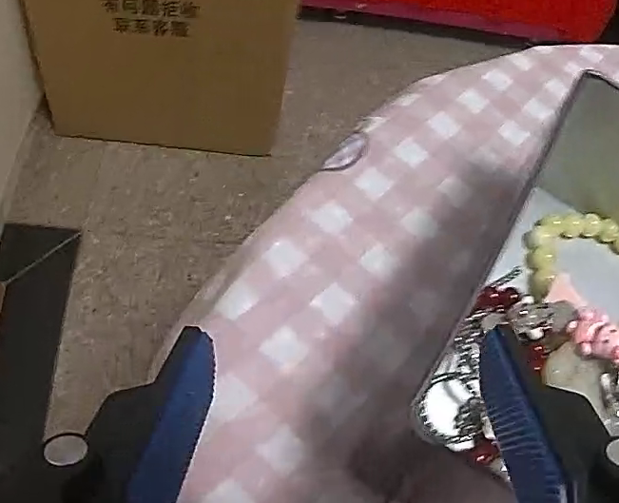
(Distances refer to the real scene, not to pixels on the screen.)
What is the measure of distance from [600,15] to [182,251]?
3.593ft

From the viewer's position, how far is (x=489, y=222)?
8.91 inches

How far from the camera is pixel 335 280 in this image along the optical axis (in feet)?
0.677

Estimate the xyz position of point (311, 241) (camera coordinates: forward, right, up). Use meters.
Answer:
(0.213, 0.001, 0.004)

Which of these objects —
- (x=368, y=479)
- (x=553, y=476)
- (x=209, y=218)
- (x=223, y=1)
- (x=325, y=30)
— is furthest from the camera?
(x=325, y=30)

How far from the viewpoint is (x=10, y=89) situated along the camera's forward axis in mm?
861

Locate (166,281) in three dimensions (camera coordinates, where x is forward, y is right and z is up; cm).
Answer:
(96.3, -23.8, -5.3)

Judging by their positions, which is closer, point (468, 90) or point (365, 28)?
point (468, 90)

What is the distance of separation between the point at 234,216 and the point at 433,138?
82.0 centimetres

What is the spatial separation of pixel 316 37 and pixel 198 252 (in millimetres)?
599

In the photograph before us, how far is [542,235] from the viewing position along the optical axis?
0.217 m

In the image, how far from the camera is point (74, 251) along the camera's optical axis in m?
0.963

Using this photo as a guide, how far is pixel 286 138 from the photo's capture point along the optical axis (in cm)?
113.9

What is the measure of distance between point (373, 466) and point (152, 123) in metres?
0.960

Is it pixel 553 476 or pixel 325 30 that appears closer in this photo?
pixel 553 476

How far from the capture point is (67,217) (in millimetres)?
989

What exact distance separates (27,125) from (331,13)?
759mm

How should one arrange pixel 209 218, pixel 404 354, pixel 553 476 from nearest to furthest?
1. pixel 553 476
2. pixel 404 354
3. pixel 209 218

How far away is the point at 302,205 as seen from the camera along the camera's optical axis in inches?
8.64

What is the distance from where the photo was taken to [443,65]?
1.296m

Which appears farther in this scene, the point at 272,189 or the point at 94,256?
the point at 272,189

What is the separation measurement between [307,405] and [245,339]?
0.029m

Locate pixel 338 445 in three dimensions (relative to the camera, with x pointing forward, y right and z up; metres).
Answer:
(0.178, 0.008, -0.061)
